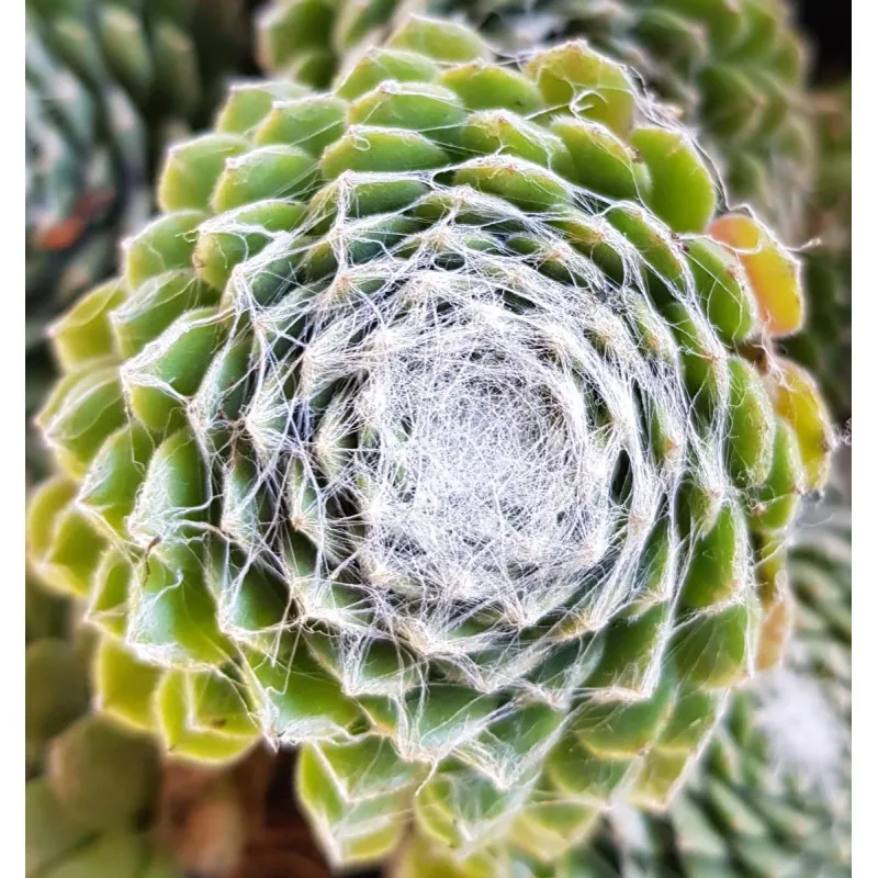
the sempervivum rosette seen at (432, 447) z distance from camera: 0.095 metres
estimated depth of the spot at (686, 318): 0.096 metres
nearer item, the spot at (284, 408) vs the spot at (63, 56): The spot at (284, 408)
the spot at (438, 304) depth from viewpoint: 0.096 metres
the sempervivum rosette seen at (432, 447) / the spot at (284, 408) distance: 0.010 metres
